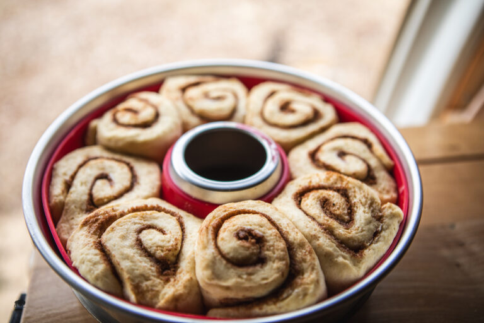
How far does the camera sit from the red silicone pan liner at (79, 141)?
16.9 inches.
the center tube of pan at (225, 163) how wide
2.7 inches.
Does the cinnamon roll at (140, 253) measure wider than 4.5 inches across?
No.
